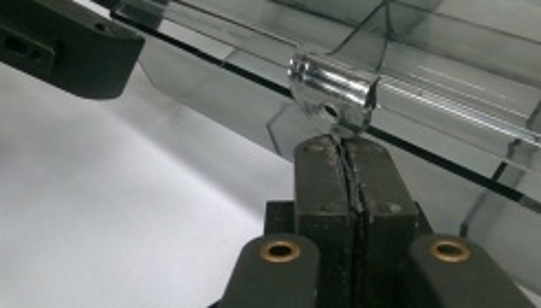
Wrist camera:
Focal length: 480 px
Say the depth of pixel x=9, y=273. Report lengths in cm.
16 centimetres.

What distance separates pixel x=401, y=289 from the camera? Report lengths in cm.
7 centimetres.

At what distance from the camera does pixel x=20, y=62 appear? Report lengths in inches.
5 inches.

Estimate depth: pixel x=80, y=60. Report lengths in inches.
5 inches.

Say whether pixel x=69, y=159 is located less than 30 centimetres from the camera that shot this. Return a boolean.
True

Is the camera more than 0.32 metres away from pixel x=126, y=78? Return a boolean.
False

